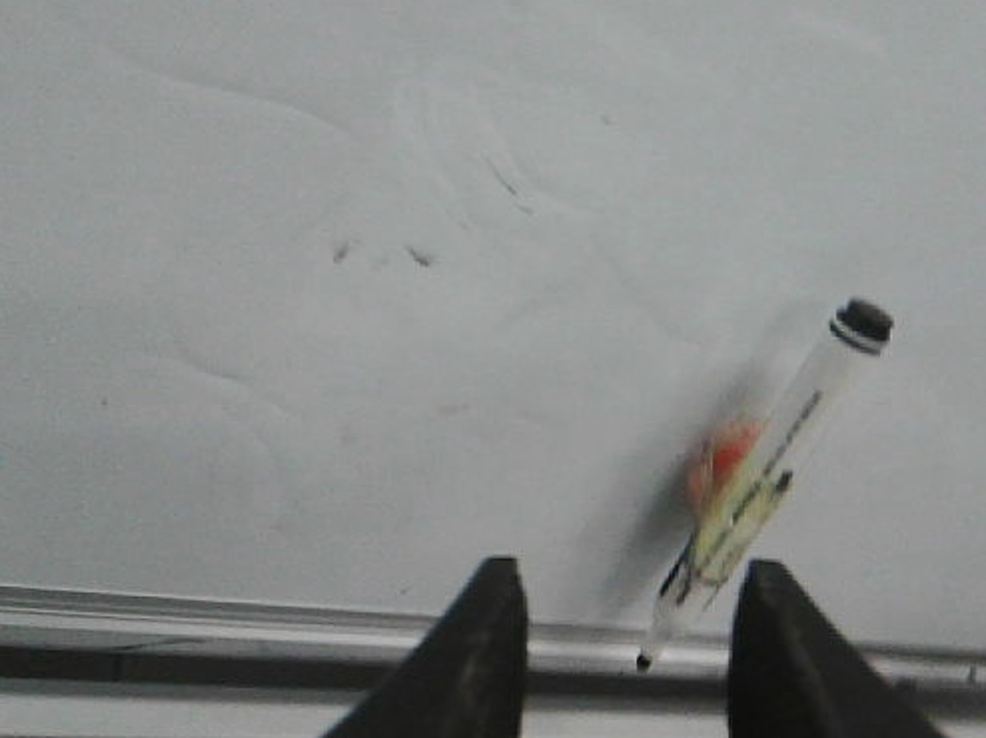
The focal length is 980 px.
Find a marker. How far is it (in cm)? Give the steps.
Location: (857, 338)
Edge pixels: (732, 470), (778, 502)
Span in the image = √((778 - 732)² + (502 - 470)²) = 56 px
True span ≈ 1.5 cm
Depth = focal length × true span / span in the image = 980 × 1.5 / 56 = 26.2 cm
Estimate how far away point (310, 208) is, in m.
0.220
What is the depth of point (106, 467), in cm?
24.5
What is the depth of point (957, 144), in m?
0.250
